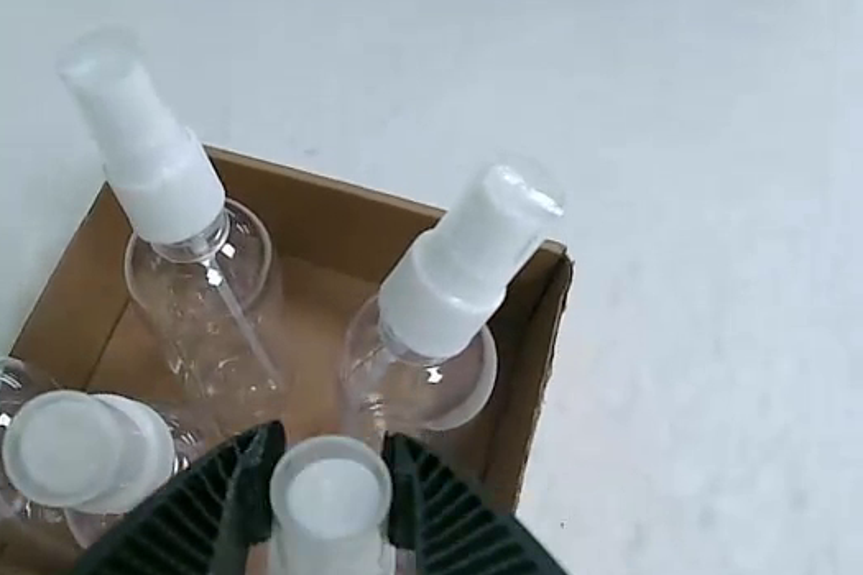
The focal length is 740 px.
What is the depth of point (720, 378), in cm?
27.7
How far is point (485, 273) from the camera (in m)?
0.142
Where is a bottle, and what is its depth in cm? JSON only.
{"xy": [203, 283], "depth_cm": 18.7}
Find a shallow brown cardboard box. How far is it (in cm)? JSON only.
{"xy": [339, 234], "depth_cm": 27.0}
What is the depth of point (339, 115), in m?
0.329
